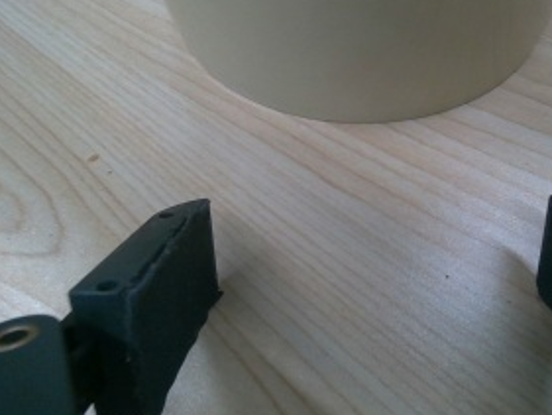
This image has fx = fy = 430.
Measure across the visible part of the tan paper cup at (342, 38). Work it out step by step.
Real span ≈ 10.5 cm
Edges: (185, 38), (537, 38)
Span in pixels = 537 − 185 = 352 px
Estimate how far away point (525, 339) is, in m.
0.096
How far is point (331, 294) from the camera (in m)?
0.102
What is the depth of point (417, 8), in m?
0.095
